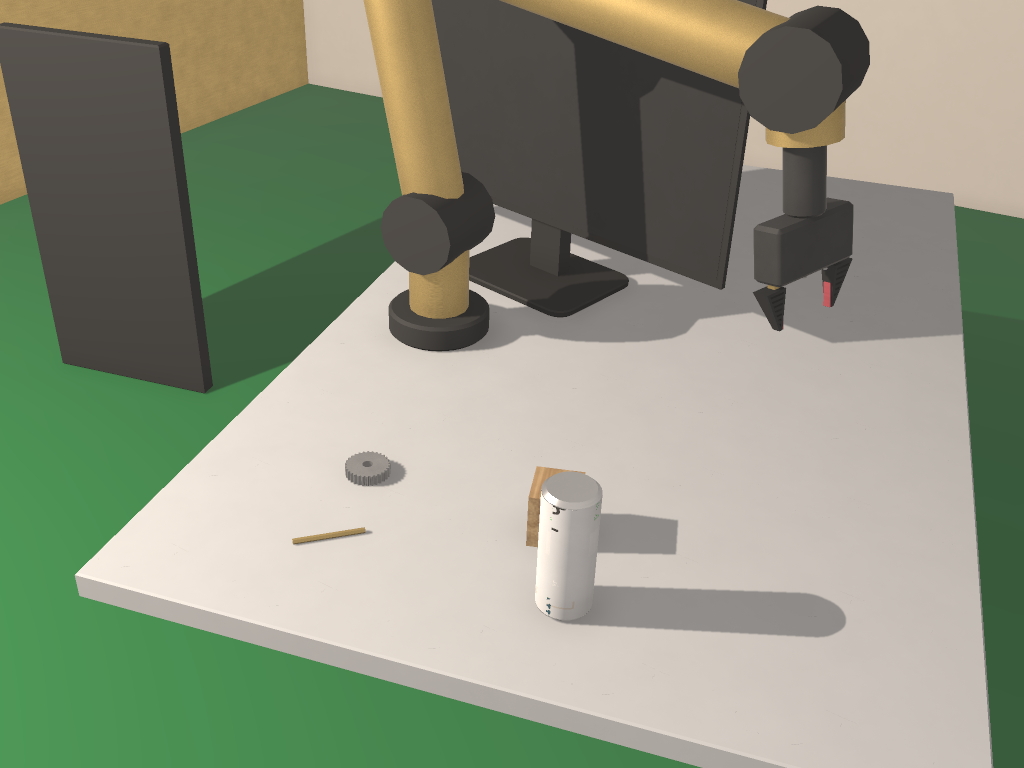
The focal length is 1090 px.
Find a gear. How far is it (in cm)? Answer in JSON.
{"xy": [367, 468], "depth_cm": 115.8}
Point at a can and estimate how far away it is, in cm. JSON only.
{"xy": [567, 545], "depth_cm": 93.7}
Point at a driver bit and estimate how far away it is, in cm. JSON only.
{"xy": [328, 535], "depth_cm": 107.2}
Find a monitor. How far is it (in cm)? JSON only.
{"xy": [589, 153], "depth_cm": 144.8}
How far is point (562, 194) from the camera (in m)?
1.507
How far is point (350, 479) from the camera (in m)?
1.154
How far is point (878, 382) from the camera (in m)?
1.373
